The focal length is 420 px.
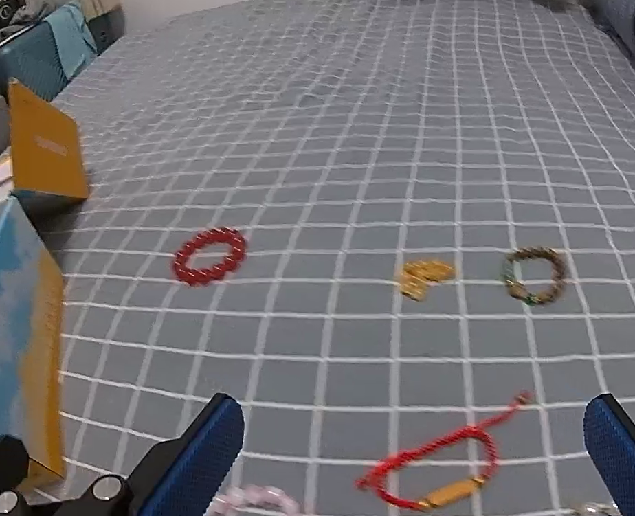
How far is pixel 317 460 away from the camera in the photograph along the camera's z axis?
0.799 feet

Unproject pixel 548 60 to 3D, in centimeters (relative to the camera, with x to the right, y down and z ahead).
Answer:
(43.6, -40.8, 68.9)

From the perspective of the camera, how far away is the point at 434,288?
324mm

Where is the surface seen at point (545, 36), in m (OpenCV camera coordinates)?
(0.471, -0.507, 0.747)

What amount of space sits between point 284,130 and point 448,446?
47.5cm

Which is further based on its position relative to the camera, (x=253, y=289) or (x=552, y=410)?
(x=253, y=289)

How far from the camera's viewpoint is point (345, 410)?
264mm

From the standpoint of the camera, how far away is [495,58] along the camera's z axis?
0.713 metres

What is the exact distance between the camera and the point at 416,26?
844mm

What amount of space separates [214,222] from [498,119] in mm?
404

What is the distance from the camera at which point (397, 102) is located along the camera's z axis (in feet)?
1.998

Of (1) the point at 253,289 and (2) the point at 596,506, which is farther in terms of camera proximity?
(1) the point at 253,289

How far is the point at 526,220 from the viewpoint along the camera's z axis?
0.366 meters

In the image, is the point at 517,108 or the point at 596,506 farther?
the point at 517,108

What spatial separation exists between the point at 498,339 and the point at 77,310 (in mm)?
391

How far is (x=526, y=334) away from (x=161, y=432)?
27.9 cm

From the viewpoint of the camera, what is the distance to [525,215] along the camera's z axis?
1.219ft
